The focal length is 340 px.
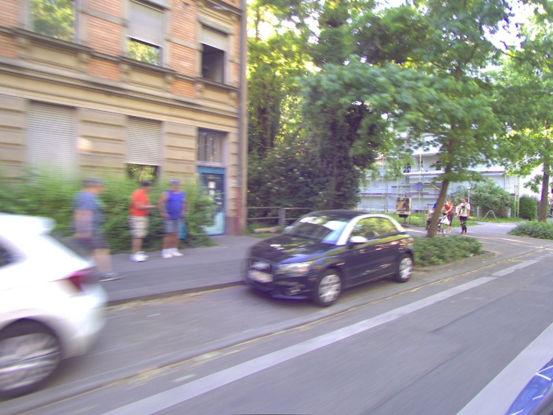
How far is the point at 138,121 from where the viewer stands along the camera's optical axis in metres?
10.1

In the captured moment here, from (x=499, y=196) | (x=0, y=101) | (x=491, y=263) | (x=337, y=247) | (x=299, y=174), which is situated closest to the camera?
(x=337, y=247)

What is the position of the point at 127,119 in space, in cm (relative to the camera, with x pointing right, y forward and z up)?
(-437, 991, 247)

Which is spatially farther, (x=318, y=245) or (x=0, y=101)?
(x=0, y=101)

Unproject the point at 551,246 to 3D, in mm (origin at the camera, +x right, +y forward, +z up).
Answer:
(10674, 13518, -1468)

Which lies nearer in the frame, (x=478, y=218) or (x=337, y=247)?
(x=337, y=247)

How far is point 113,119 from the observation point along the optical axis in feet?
30.8

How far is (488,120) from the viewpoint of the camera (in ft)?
30.8

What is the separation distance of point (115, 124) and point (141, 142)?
88 cm

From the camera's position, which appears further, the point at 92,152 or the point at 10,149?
the point at 92,152

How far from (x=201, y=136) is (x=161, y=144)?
1447 millimetres

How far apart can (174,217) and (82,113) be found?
3.85 metres

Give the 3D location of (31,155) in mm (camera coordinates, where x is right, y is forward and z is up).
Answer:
(-6105, 8445, 1252)

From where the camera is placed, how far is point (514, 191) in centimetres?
3117

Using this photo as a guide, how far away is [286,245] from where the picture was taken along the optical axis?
5.66 m

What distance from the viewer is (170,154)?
10.5 metres

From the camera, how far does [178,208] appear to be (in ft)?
26.3

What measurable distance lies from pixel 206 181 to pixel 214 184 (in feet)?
0.99

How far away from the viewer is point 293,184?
50.2 ft

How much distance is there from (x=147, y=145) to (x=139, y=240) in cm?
384

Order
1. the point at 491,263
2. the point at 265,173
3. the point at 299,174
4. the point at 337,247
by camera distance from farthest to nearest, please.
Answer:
the point at 265,173, the point at 299,174, the point at 491,263, the point at 337,247

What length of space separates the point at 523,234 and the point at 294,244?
16157 millimetres

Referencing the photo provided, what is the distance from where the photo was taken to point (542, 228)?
1692 cm
